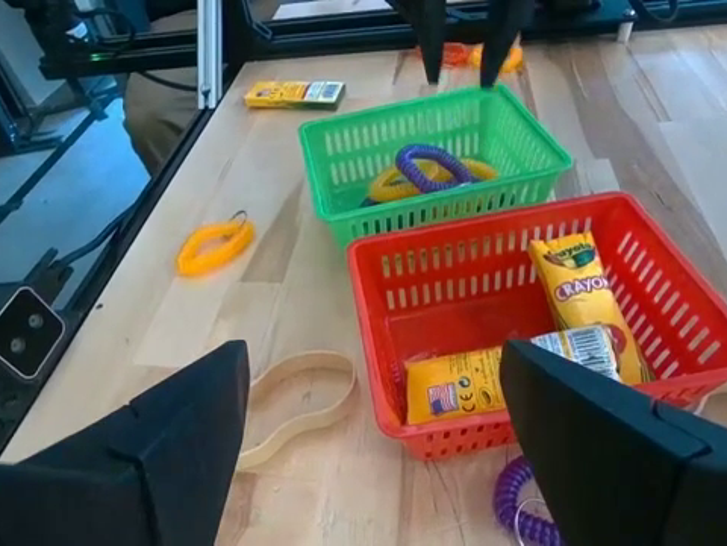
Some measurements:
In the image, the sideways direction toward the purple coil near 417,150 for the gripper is right.
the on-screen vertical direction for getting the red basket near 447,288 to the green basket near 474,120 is up
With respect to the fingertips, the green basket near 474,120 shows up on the right side of the frame.
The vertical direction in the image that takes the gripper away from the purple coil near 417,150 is down.
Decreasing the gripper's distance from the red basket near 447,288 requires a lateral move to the right.
